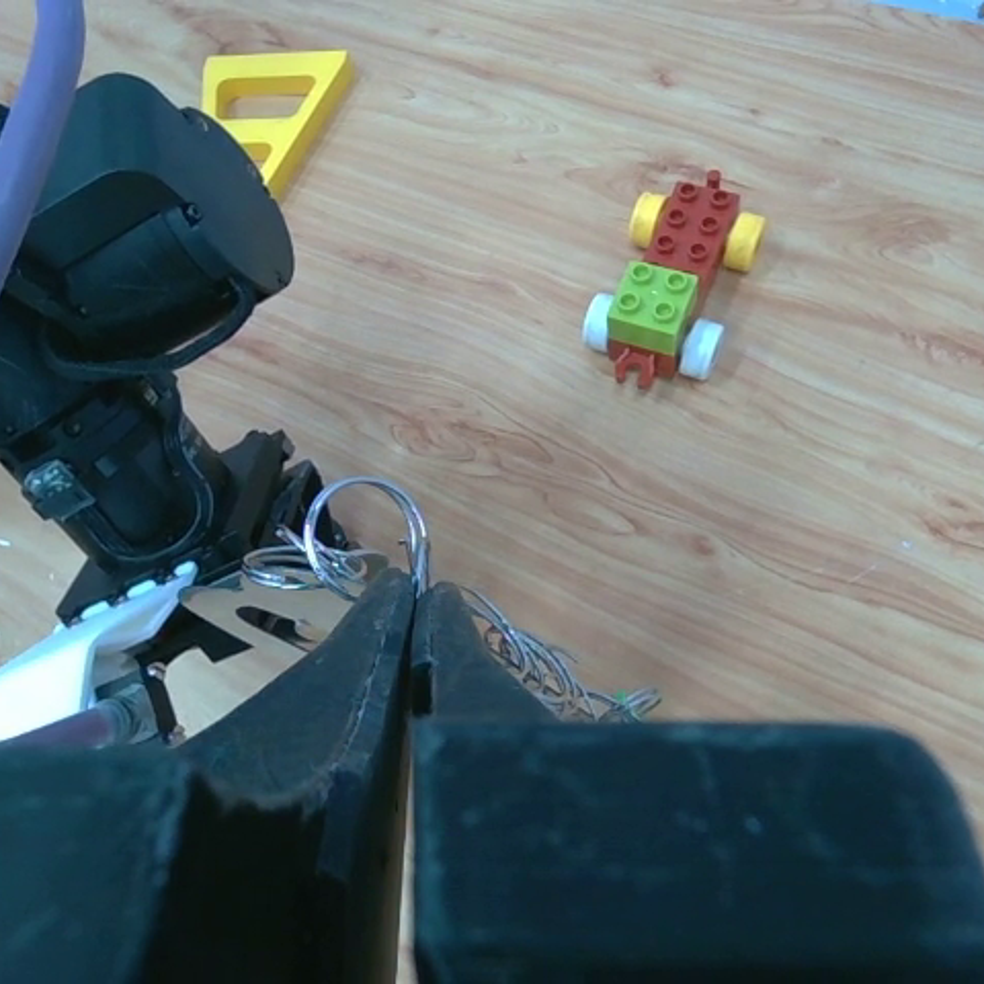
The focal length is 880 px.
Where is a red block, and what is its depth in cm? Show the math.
Position in the image: (687, 244)
Edges: (660, 220), (724, 247)
Span in pixels = √((724 − 660)² + (247 − 220)²) = 69 px
Physical span ≈ 3.3 cm
Depth = focal length × physical span ÷ span in pixels = 880 × 3.3 ÷ 69 = 42.1 cm
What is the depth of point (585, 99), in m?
0.503
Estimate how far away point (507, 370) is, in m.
0.443
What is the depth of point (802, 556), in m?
0.379
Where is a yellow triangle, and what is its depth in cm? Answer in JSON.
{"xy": [296, 72], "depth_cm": 53.6}
